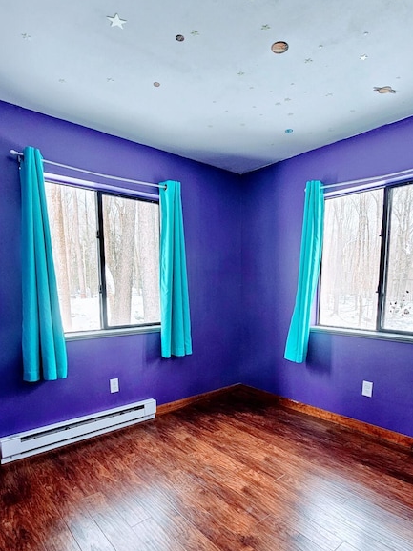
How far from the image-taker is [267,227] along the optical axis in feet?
11.0

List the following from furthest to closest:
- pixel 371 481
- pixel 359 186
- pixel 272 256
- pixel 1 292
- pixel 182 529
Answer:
pixel 272 256, pixel 359 186, pixel 1 292, pixel 371 481, pixel 182 529

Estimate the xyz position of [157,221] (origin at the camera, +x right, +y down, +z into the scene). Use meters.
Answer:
(-0.43, -0.46, 3.05)

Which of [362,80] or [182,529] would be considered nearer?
[182,529]

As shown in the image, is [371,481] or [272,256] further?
[272,256]

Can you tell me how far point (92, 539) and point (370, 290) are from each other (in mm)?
2537

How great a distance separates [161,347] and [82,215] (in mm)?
1277

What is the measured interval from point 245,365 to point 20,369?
221 centimetres

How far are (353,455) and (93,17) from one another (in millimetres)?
2910

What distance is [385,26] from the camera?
1.59 m

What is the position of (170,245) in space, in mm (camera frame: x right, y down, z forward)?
(-305, -230, 2861)

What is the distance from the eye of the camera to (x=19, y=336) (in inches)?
88.7

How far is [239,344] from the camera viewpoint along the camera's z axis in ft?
11.7

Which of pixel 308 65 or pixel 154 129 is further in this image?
pixel 154 129

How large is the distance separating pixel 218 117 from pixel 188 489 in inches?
99.2

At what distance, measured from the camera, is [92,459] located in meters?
2.06

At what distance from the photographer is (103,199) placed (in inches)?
109

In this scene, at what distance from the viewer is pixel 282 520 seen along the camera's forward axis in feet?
4.66

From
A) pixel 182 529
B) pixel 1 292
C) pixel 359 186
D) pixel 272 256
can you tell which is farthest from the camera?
pixel 272 256

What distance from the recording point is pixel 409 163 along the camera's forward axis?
234 centimetres

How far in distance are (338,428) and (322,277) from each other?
1.36 meters

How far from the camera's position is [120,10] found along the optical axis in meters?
1.58

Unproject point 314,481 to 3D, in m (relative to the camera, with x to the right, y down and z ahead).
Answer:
(0.68, 1.30, 1.73)
